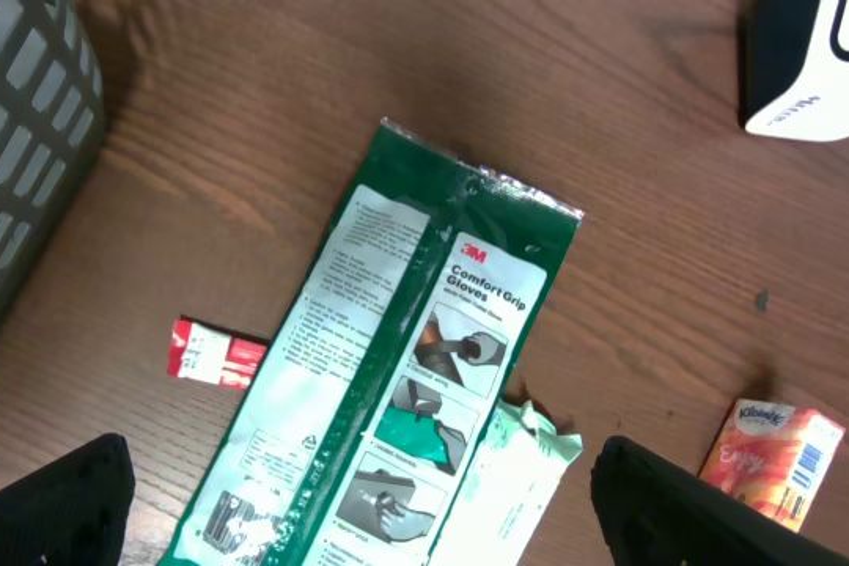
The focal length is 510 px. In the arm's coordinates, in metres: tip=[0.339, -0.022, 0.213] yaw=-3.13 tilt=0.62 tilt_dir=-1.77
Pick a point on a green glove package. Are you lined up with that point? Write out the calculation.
Green glove package: pixel (332, 488)
Where the gripper would land if lowered straight down: (304, 395)
Gap right in the image: about 0.016 m
Gap up in the image: about -0.051 m
Image right, in the arm's axes = (cos(yaw), sin(yaw)) = (cos(-3.13), sin(-3.13)) = (-1.000, -0.012)
Image up, in the arm's axes = (-sin(yaw), cos(yaw)) = (0.012, -1.000)
Move = gap right * image right + gap up * image up = 0.016 * (-1.000, -0.012) + (-0.051) * (0.012, -1.000) = (-0.017, 0.051) m
Target = tip + move = (0.339, -0.022) + (-0.017, 0.051) = (0.322, 0.029) m
Distance to move = sqrt((-0.017)^2 + 0.051^2) = 0.054 m
Lined up (within 0.02 m)? 0.054 >= 0.02, so no
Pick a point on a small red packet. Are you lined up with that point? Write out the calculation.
Small red packet: pixel (214, 359)
Where the gripper would land if lowered straight down: (304, 395)
Gap right in the image: about -0.054 m
Gap up in the image: about 0.020 m
Image right, in the arm's axes = (cos(yaw), sin(yaw)) = (cos(-3.13), sin(-3.13)) = (-1.000, -0.012)
Image up, in the arm's axes = (-sin(yaw), cos(yaw)) = (0.012, -1.000)
Move = gap right * image right + gap up * image up = -0.054 * (-1.000, -0.012) + 0.020 * (0.012, -1.000) = (0.054, -0.019) m
Target = tip + move = (0.339, -0.022) + (0.054, -0.019) = (0.393, -0.041) m
Distance to move = sqrt(0.054^2 + (-0.019)^2) = 0.057 m
Lined up (within 0.02 m)? 0.057 >= 0.02, so no
